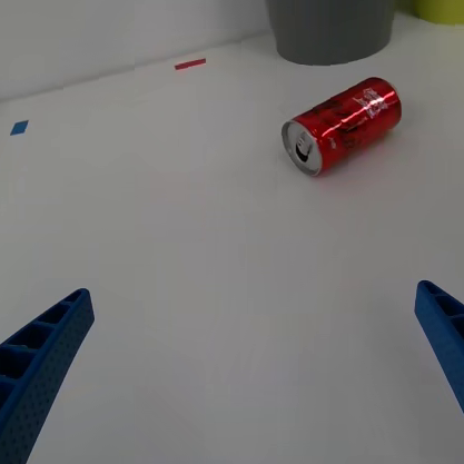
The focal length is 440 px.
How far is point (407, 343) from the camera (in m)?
0.252
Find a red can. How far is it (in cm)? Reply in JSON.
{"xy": [317, 140], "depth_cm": 35.7}
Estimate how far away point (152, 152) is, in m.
0.466
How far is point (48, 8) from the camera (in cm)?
58.9
